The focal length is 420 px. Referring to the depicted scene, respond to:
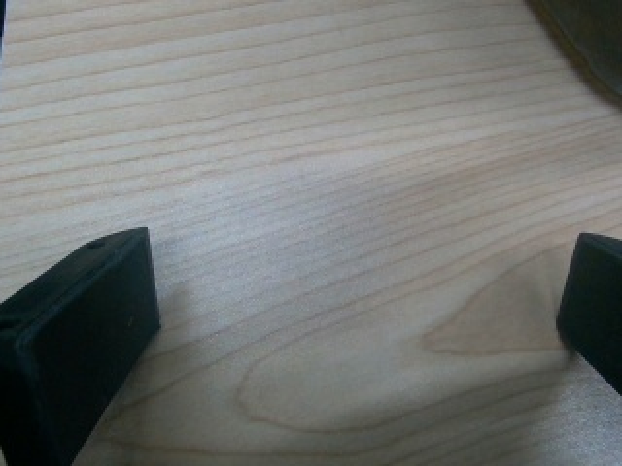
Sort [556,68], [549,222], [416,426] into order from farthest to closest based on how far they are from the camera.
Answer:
[556,68] → [549,222] → [416,426]

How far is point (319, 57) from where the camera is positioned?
13.4 centimetres

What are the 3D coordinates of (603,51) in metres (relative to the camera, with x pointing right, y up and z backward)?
(0.090, 0.056, -0.126)

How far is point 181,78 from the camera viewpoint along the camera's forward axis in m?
0.130

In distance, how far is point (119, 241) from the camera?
8.0 centimetres

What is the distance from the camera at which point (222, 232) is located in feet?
0.354

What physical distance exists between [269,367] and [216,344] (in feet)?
0.043

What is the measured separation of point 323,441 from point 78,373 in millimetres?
49

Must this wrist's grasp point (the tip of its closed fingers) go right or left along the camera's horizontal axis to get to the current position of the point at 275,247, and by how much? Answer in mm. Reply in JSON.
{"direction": "left", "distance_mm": 21}

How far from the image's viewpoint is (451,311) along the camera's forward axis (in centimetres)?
9.8

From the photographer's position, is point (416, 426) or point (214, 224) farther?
point (214, 224)

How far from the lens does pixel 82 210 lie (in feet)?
0.364

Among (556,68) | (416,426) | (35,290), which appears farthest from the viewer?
(556,68)

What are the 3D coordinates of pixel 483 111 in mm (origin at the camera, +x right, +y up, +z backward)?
(51, 36, -124)

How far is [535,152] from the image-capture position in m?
0.118

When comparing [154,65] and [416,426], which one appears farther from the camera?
[154,65]

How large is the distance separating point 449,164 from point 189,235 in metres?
0.073

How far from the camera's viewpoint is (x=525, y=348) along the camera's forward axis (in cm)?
9.4

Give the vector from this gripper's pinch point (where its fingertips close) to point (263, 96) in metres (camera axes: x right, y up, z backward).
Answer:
(-0.026, 0.049, -0.014)

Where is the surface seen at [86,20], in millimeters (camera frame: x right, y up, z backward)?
(-75, 72, -142)

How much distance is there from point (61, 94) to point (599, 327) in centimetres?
15.0

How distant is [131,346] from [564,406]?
0.294ft

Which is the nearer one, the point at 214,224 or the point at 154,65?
the point at 214,224

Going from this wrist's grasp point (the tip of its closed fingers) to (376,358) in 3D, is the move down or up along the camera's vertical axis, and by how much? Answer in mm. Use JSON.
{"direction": "down", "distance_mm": 21}

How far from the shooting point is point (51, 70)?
0.434 ft

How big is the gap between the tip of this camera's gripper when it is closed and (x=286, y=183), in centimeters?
2.8
